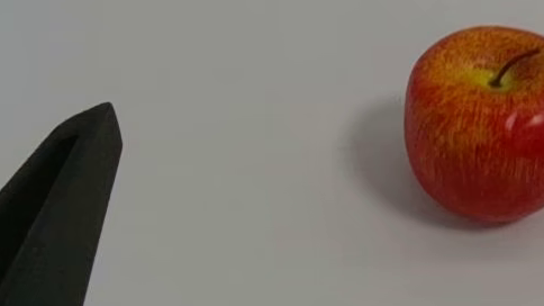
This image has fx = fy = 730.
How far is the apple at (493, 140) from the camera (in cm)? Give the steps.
Actual size ≈ 8.1 cm
Opposite edges: (480, 222), (512, 29)
Apparent size = √((512 − 480)² + (222 − 29)²) = 196 px
Distance from the camera = focal length × actual size ÷ apparent size = 730 × 8.1 ÷ 196 = 30.2 cm
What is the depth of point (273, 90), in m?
0.383
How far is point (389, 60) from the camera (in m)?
0.398
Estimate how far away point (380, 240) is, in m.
0.317
